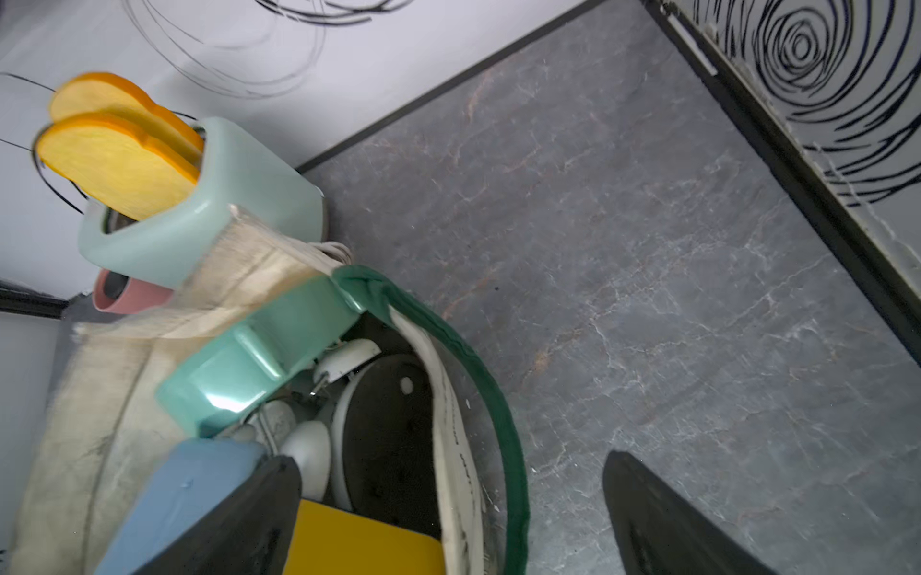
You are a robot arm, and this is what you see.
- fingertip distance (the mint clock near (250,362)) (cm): 12.6
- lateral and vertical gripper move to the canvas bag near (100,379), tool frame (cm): left: 20.9, down: 4.3
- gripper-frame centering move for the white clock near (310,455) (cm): left: 7.6, down: 6.4
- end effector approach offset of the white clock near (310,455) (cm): 5.3
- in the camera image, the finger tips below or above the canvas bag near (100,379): below
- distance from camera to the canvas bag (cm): 19.1
